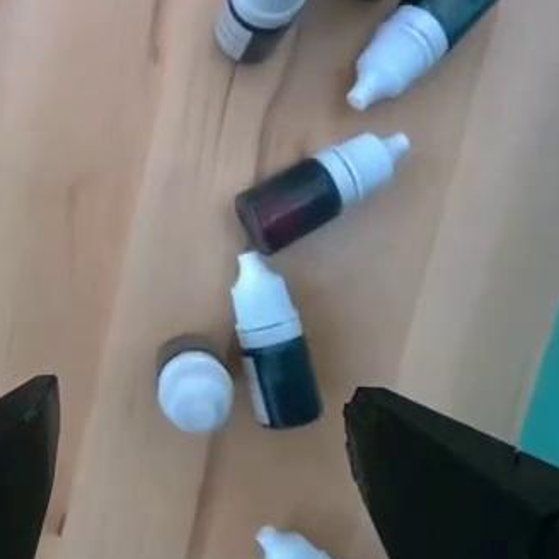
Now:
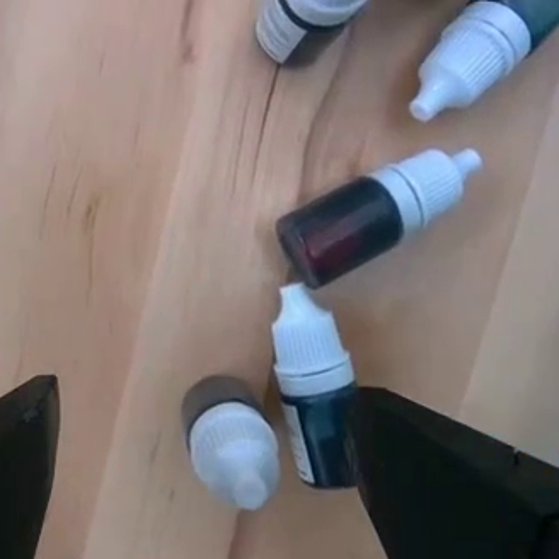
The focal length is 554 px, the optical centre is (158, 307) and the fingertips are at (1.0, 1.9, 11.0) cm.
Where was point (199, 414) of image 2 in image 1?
[167, 364]
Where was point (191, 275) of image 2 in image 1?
[161, 246]
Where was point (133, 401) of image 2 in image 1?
[112, 359]
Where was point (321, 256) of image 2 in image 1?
[272, 227]
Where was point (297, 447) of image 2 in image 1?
[254, 392]
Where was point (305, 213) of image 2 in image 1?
[259, 191]
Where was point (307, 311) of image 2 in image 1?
[261, 275]
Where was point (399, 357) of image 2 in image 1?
[344, 315]
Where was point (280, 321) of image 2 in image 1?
[238, 284]
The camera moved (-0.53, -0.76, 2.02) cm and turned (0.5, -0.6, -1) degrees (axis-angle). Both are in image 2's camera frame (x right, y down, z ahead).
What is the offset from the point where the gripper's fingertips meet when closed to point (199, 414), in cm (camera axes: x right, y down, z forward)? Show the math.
Same point in image 1: (167, 364)
Lens distortion: small
Corrected for the turn = (167, 364) rotated by (-0.5, 0.6, 1) degrees = (172, 369)
Disparity in y = 369 − 414 = -45 px
Pixels from centre = 369 − 307 = 62 px
Depth = (focal length × move down − pixels from centre × move ahead) / disparity = (554 × (-0.76) − 62 × 2.02) / (-45) = (-421.04 − 125.24) / (-45) = -546.28 / (-45) = 12.1 cm
Right of the camera = (x − centre x) × depth / focal length = (199 − 158) × 12.1 / 554 = 0.9 cm
Down from the camera = (y − centre y) × depth / focal length = (414 − 307) × 12.1 / 554 = 2.3 cm
Offset = (right, down, depth) − fingertips = (0.9, 2.3, 12.1) − (1.0, 1.9, 11.0) = (-0.1, 0.4, 1.1) cm
If I closed now, would that point be between the fingertips? maybe
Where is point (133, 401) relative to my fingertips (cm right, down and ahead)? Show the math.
Same point in image 1: (112, 359)
Lens distortion: small
Corrected for the turn = (112, 359) rotated by (-0.5, 0.6, 1) degrees = (117, 363)
Disparity in y = 363 − 401 = -38 px
Pixels from centre = 363 − 307 = 56 px
Depth = (focal length × move down − pixels from centre × move ahead) / disparity = (554 × (-0.76) − 56 × 2.02) / (-38) = (-421.04 − 113.12) / (-38) = -534.16 / (-38) = 14.1 cm
Right of the camera = (x − centre x) × depth / focal length = (133 − 158) × 14.1 / 554 = -0.6 cm
Down from the camera = (y − centre y) × depth / focal length = (401 − 307) × 14.1 / 554 = 2.4 cm
Offset = (right, down, depth) − fingertips = (-0.6, 2.4, 14.1) − (1.0, 1.9, 11.0) = (-1.6, 0.5, 3.1) cm
If I closed now, would that point be between the fingertips? no
